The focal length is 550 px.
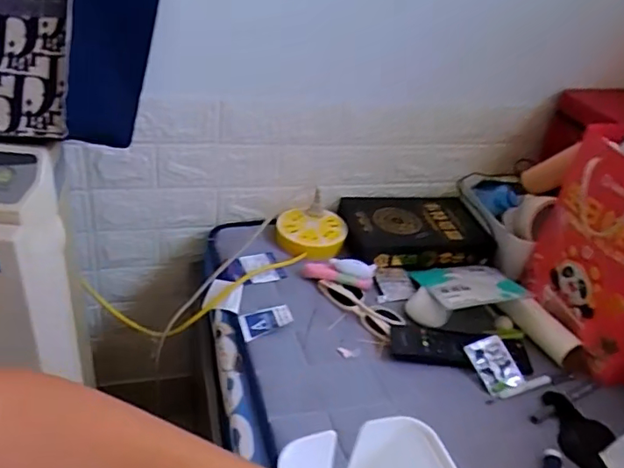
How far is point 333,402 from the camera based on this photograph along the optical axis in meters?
0.65

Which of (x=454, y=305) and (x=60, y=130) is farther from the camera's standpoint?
(x=454, y=305)

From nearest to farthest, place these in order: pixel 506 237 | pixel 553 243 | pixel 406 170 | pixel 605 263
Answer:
pixel 605 263
pixel 553 243
pixel 506 237
pixel 406 170

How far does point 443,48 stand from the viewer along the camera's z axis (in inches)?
37.92

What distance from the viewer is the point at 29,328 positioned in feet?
1.90

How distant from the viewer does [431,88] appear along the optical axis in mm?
1046

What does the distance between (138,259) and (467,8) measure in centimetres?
69.5

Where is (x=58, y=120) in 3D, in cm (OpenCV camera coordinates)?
(-25.3, -11.3, 54.5)

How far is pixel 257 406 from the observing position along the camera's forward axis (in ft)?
2.11

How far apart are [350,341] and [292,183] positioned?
0.33 m

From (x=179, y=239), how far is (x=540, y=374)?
0.61 m

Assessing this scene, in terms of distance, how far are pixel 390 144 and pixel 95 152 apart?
0.50 m

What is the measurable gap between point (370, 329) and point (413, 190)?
1.145 ft

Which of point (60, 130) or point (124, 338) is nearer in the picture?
point (60, 130)

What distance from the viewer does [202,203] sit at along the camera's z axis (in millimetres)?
926

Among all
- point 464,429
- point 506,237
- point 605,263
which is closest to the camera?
point 464,429

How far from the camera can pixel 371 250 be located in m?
0.88

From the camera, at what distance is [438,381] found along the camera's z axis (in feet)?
2.23

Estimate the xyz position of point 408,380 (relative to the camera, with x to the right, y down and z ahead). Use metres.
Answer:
(0.121, 0.183, 0.679)

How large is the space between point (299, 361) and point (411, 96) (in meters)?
0.59

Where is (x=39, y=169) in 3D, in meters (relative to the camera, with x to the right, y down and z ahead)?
(-0.273, -0.064, 0.545)

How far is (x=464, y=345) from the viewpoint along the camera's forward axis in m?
0.72
